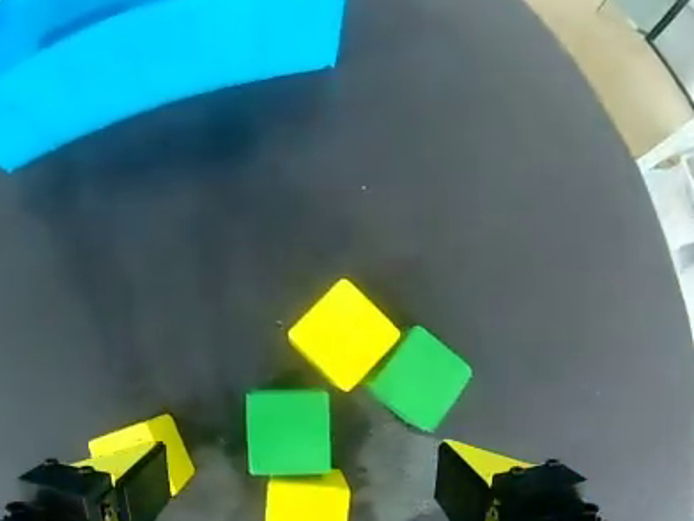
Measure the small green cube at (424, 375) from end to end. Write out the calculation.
Physical size ~ 3.0 cm
Edge pixels: (395, 413), (446, 348)
Size in the image = sqrt((446 - 395)**2 + (413 - 348)**2) = 83 px
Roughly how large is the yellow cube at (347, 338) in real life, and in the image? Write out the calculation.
Physical size ~ 3.0 cm
Edge pixels: (314, 305), (374, 365)
Size in the image = sqrt((374 - 314)**2 + (365 - 305)**2) = 85 px
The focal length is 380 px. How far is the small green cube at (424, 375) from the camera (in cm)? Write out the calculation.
Distance = focal length * physical size / size in the image = 380 * 3.0 / 83 = 13.7 cm
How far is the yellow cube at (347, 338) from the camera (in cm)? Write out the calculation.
Distance = focal length * physical size / size in the image = 380 * 3.0 / 85 = 13.4 cm
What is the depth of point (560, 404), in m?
0.155
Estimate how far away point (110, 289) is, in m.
0.159
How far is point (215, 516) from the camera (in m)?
0.144
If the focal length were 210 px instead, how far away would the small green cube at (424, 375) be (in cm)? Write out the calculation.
Distance = focal length * physical size / size in the image = 210 * 3.0 / 83 = 7.6 cm
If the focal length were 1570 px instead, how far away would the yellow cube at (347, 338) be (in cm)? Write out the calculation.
Distance = focal length * physical size / size in the image = 1570 * 3.0 / 85 = 55.4 cm
